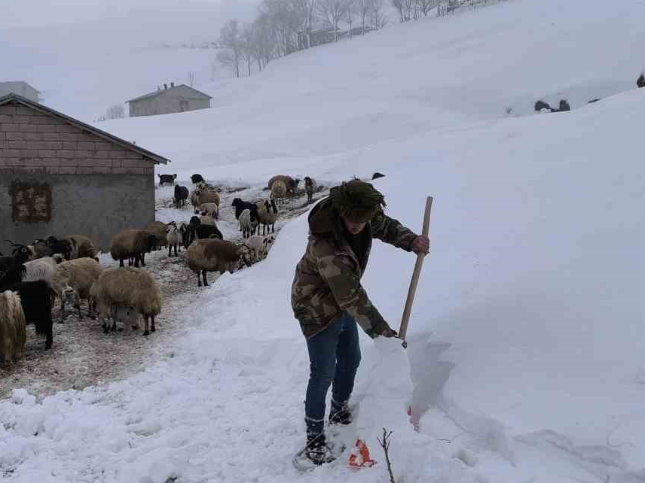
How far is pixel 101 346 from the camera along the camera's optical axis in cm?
868

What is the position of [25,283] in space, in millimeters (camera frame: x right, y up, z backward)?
(-4190, -588, -8633)

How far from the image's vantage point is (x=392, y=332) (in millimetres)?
4184

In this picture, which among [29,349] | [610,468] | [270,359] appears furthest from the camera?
[29,349]

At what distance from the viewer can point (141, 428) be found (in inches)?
216

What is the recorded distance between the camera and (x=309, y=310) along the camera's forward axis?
4225mm

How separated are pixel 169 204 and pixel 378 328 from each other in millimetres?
20167

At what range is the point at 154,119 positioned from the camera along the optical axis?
161ft

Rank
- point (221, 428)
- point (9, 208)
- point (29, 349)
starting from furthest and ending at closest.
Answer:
1. point (9, 208)
2. point (29, 349)
3. point (221, 428)

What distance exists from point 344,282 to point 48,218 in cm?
1344

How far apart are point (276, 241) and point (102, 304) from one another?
5.59 meters

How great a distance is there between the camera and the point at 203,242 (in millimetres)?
13088

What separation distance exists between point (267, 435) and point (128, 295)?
499 centimetres

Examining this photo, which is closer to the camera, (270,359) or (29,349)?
(270,359)

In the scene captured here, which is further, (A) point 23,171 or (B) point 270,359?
(A) point 23,171

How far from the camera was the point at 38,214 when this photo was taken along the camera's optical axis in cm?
1529

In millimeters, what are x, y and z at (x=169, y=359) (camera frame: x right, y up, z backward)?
(-1874, -1453, -7635)

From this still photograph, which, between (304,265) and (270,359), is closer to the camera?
(304,265)

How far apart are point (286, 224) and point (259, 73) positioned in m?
61.9

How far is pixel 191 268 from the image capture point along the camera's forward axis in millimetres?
13123

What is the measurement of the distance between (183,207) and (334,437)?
1902 cm

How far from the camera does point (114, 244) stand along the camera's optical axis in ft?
47.2

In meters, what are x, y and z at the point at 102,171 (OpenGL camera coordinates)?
(-5.68, 1.80, -15.99)
